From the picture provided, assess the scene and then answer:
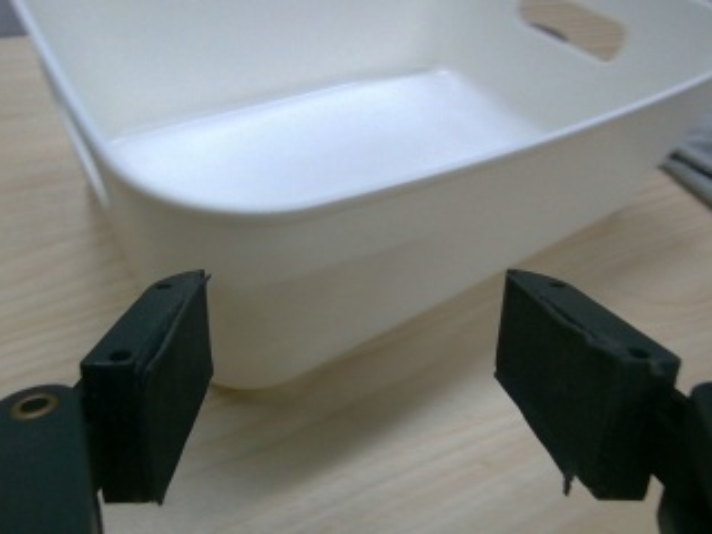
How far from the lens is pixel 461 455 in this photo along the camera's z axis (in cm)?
16.8

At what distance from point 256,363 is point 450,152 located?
192mm

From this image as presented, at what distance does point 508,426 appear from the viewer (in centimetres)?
17.8

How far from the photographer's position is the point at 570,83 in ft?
0.99

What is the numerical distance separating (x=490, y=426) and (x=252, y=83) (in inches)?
8.52

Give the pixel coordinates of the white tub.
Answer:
(314, 292)

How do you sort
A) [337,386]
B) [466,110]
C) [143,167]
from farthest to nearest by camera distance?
[466,110]
[143,167]
[337,386]

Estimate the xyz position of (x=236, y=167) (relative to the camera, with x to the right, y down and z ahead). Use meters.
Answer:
(-0.062, -0.051, 0.246)

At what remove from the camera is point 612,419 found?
0.07 meters

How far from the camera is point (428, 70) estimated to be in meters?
0.35

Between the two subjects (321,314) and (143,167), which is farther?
(143,167)

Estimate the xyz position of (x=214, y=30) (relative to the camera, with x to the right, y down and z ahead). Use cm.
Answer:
(-7.3, -12.3, 24.4)

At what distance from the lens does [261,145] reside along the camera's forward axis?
0.26m

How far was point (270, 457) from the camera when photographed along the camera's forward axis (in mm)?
156

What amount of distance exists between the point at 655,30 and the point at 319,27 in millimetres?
179

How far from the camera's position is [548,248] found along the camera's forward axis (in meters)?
0.25

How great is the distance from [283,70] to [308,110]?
0.03 meters

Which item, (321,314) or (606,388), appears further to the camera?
(321,314)
